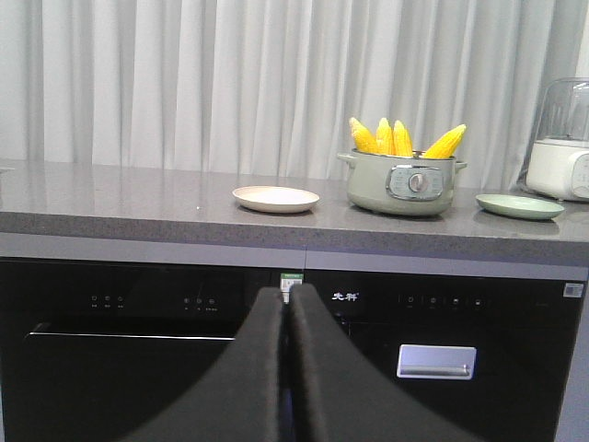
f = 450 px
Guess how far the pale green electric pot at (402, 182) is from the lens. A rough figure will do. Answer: about 0.94 metres
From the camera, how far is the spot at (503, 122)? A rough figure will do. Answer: about 1.45 metres
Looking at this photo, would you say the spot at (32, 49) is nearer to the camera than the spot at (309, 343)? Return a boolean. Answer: false
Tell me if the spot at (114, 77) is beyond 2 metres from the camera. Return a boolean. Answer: false
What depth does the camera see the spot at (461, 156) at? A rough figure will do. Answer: about 1.49 metres
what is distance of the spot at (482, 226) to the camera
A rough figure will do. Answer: about 0.96 metres
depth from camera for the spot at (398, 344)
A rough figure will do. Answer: about 0.93 metres
